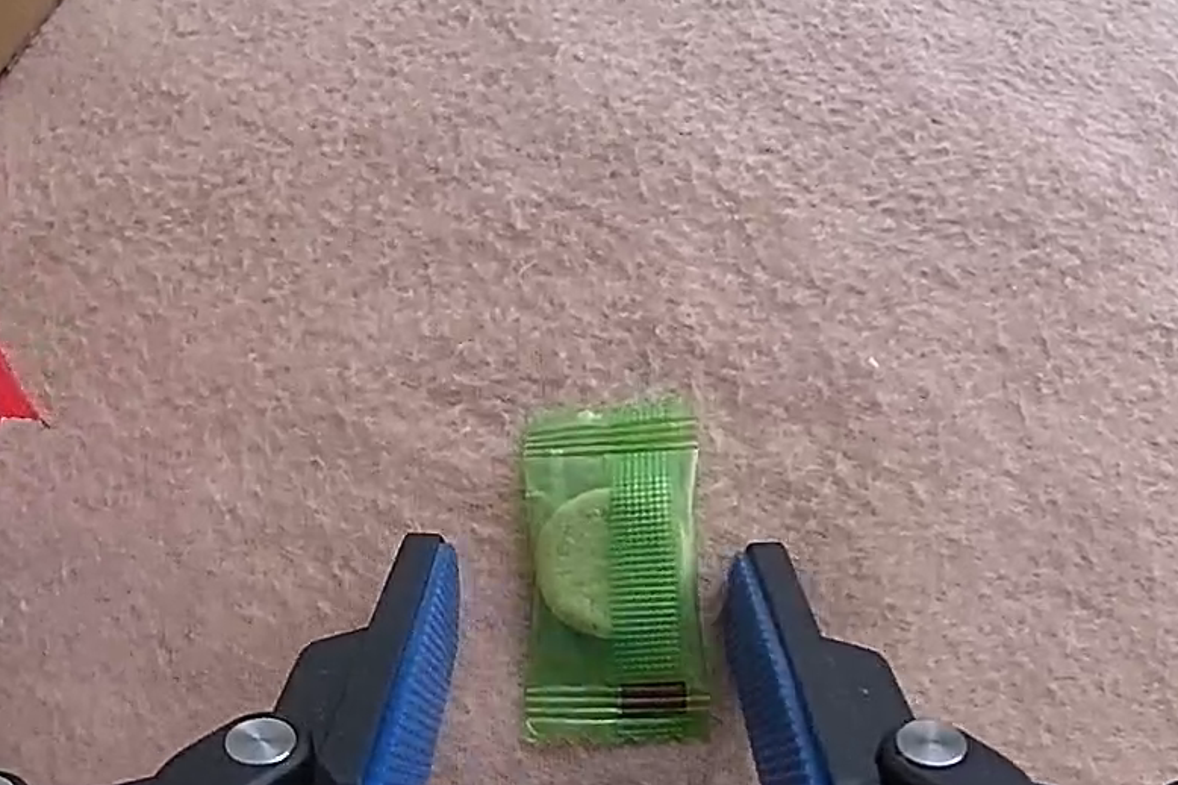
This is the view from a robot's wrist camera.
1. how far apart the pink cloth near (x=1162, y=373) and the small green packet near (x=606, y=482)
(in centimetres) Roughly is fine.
9 cm or so.
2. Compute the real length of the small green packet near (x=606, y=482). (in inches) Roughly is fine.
About 2 in, I think.
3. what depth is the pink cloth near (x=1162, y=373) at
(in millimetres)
It's roughly 131 mm from the lens.
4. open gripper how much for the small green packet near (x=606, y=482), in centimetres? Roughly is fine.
2 cm or so.
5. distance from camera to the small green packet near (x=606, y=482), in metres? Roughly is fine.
Looks like 0.13 m.
